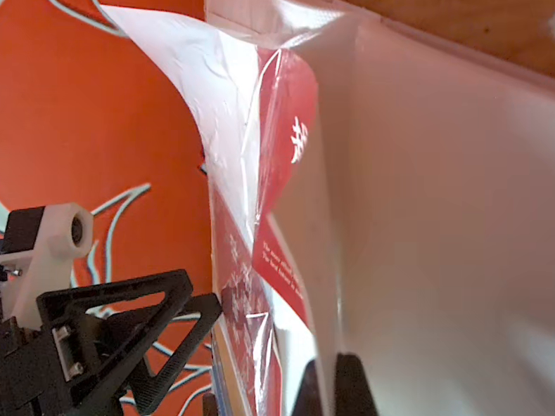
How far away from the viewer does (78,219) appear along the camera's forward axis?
36.7 centimetres

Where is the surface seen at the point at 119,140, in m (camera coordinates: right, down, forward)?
(-0.173, -0.074, 0.550)

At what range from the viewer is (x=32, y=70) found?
1.644 ft

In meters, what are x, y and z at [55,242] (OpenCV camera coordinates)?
(-0.145, 0.017, 0.346)

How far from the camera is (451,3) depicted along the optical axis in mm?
98

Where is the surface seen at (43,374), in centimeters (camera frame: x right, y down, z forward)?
(-12.1, 7.8, 28.8)

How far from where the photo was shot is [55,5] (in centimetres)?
48.2

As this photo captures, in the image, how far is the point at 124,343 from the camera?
11.86 inches

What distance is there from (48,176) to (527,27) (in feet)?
1.806

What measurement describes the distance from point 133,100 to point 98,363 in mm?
313

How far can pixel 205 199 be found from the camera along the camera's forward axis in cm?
60.3

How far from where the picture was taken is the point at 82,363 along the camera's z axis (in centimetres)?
29.3

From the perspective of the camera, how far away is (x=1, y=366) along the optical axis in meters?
0.299

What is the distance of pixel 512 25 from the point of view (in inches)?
3.20
